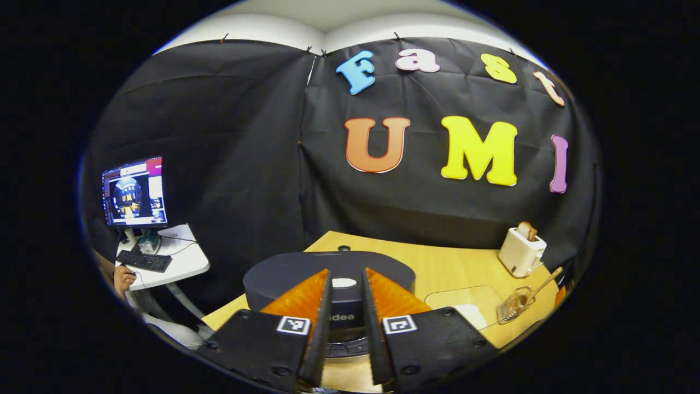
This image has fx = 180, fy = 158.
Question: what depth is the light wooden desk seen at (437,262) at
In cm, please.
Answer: I'd say 54.2 centimeters.

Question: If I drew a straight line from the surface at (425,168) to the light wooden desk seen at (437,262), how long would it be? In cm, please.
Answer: Around 41.4 centimeters.

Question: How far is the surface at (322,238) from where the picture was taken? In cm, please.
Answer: I'd estimate 79.9 centimeters.

